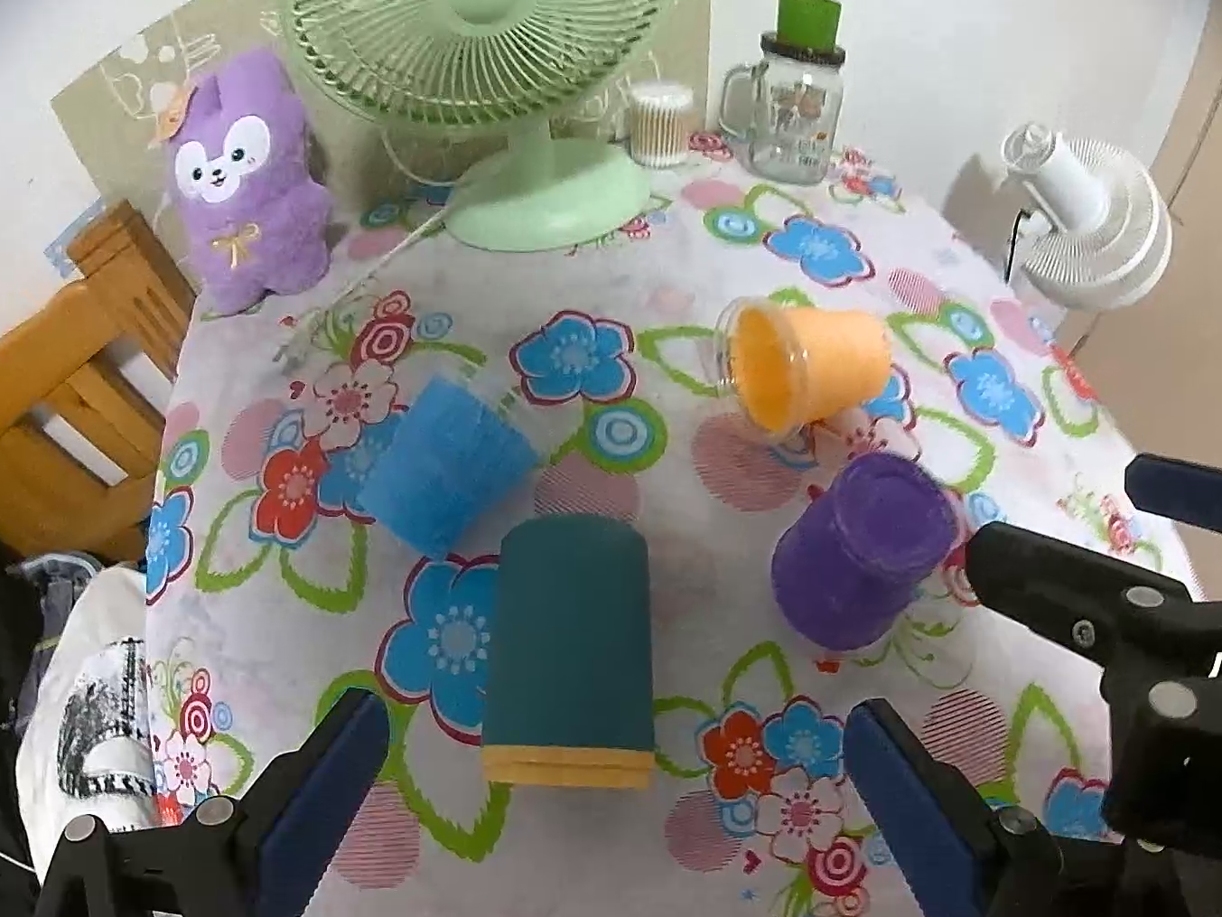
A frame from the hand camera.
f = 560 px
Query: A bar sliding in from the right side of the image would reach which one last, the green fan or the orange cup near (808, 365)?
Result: The green fan
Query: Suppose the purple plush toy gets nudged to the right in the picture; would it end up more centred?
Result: Yes
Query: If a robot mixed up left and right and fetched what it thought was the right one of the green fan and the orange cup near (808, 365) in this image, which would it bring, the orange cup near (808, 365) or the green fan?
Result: The green fan
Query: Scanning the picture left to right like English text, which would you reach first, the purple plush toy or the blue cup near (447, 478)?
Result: The purple plush toy
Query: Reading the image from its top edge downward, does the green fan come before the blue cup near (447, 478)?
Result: Yes
